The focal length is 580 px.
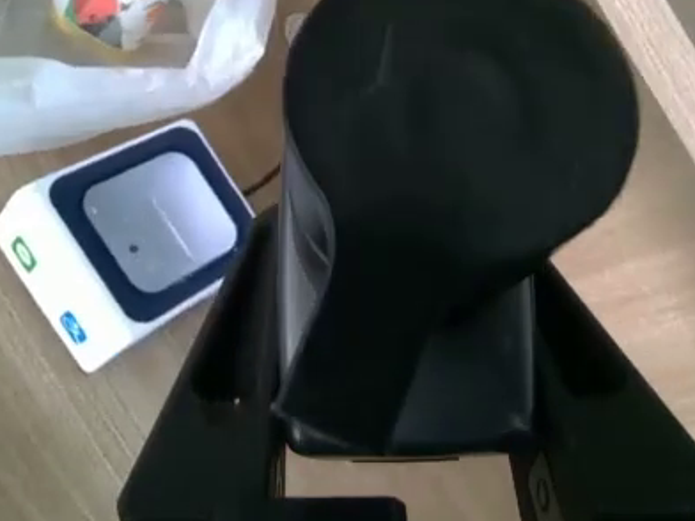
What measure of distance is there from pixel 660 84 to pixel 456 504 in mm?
324

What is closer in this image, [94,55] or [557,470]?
[557,470]

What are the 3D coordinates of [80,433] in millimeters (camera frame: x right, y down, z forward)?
(-142, 91, 298)

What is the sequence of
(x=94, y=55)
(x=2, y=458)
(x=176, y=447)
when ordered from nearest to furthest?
(x=176, y=447), (x=2, y=458), (x=94, y=55)

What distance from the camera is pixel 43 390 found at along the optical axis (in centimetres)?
29.4

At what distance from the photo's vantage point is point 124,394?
1.043ft

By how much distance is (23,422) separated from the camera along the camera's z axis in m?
0.284

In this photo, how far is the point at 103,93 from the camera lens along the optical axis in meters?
0.288

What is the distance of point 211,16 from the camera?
339 mm

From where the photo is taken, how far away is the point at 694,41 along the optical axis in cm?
27.4

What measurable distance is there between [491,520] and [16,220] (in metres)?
0.403

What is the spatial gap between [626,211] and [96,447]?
0.421 metres

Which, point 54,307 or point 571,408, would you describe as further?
point 54,307

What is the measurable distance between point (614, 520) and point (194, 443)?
0.053 metres

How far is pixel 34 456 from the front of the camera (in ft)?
0.924

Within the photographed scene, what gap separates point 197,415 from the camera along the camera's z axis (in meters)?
0.079

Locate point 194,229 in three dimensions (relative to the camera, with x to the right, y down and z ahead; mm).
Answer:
(-86, -17, 313)

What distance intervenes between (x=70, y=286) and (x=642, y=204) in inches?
16.45

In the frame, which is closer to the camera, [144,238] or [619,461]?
[619,461]

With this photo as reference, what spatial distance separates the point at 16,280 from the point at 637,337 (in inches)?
19.43

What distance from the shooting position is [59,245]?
0.887ft

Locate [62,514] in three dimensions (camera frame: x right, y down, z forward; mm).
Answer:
(-143, 127, 281)

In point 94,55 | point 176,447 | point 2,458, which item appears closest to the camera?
point 176,447
